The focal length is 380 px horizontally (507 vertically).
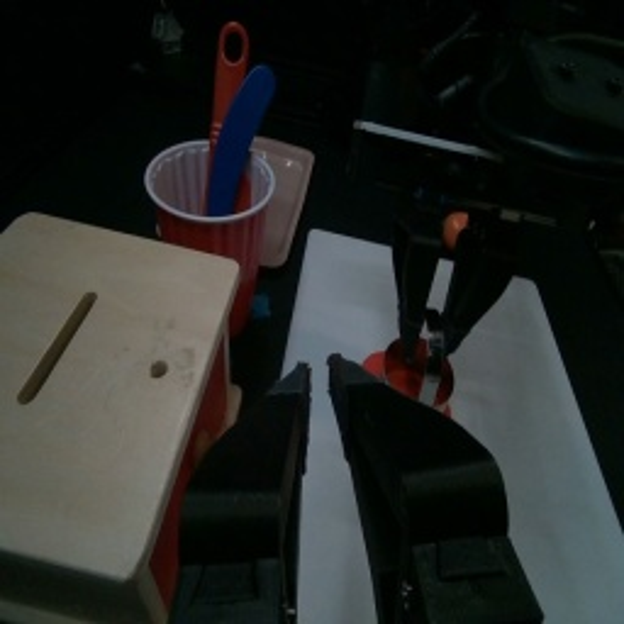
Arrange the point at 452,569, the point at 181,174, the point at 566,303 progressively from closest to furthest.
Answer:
the point at 452,569 → the point at 181,174 → the point at 566,303

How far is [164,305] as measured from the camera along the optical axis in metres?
0.194

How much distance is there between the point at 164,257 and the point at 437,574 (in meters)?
0.191

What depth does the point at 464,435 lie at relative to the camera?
0.083 metres

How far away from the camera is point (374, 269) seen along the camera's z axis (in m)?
0.418

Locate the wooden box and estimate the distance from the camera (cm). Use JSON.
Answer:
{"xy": [101, 369], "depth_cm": 16.9}

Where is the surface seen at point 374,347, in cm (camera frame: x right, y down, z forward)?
(5.6, 2.1, 35.6)

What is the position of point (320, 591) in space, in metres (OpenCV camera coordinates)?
(0.004, 0.128, 0.235)

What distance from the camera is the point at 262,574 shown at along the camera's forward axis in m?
0.069

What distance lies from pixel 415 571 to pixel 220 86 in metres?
0.280

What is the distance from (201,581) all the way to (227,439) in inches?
0.99

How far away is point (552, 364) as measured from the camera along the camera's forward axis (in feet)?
1.221

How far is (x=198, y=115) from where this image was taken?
56.8 cm

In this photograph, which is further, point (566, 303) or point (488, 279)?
point (566, 303)

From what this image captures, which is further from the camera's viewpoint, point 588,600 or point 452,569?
point 588,600

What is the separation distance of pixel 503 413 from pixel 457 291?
0.131 meters

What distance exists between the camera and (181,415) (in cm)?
16.1

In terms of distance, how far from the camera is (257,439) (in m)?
0.088
